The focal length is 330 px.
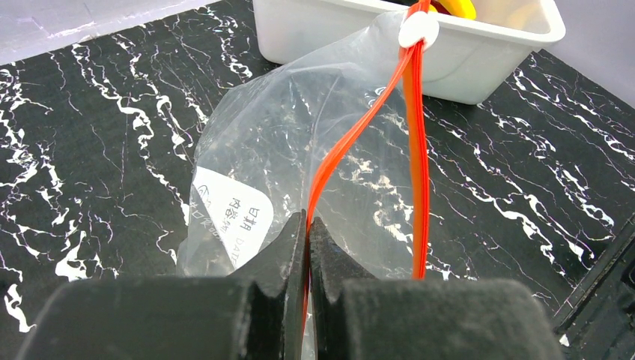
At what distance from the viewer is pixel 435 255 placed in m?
0.384

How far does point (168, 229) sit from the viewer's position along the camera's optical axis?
36.3 cm

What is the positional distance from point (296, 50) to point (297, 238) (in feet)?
1.389

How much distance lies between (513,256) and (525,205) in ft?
0.276

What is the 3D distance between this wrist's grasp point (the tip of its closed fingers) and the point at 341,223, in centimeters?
24.7

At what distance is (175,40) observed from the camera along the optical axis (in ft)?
1.721

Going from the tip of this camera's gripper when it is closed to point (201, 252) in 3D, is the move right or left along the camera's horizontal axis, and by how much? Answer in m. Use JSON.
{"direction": "left", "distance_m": 0.118}

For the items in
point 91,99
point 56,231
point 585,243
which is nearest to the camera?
point 56,231

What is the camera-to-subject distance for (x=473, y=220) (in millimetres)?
414

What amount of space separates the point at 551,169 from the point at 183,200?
516mm

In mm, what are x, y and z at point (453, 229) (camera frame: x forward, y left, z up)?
(404, -177, -58)

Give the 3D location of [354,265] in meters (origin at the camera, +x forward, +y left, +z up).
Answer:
(0.090, -0.012, -0.023)

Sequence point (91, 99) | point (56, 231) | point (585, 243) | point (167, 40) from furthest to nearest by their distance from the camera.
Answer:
point (167, 40) → point (91, 99) → point (585, 243) → point (56, 231)

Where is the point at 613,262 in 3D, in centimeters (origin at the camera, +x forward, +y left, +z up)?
(40.5, -38.3, -10.1)

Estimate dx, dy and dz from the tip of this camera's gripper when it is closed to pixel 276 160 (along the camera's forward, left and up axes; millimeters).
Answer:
(259, 42, 47)

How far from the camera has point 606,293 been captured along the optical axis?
1.261 feet

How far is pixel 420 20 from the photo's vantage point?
135mm

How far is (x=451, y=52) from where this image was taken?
0.423 m

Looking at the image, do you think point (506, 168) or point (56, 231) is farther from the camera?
point (506, 168)

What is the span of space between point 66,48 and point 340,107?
16.90 inches

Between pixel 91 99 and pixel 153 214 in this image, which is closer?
pixel 153 214

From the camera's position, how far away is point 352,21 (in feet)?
1.344

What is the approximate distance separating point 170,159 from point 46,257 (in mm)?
164

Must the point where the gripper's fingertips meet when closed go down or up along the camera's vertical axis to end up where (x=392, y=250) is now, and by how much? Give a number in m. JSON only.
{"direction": "down", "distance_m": 0.060}

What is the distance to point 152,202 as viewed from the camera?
0.378 metres

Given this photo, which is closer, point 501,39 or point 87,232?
point 87,232

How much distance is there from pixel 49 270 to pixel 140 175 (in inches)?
5.21
